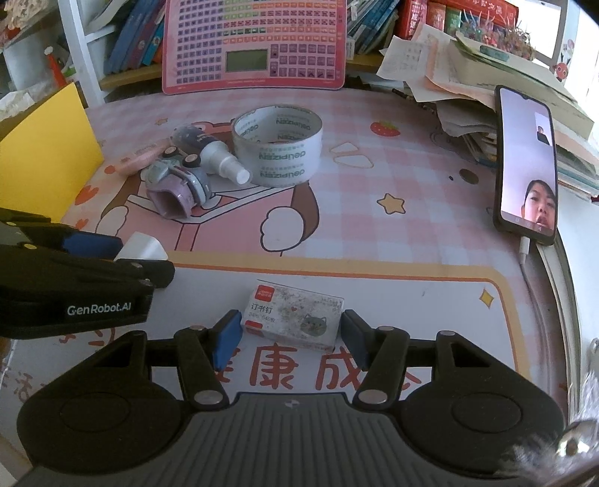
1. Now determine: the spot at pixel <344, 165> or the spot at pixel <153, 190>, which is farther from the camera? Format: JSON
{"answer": "spot at pixel <344, 165>"}
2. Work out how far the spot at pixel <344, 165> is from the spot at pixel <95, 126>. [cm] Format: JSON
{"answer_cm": 43}
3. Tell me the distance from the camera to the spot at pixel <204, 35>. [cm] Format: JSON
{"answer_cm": 35}
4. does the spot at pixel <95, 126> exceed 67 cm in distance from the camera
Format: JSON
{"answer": false}
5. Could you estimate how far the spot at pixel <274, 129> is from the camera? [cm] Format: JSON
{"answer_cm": 27}
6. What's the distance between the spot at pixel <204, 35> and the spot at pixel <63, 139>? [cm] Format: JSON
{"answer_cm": 30}
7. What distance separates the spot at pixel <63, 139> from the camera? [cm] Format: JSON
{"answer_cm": 21}
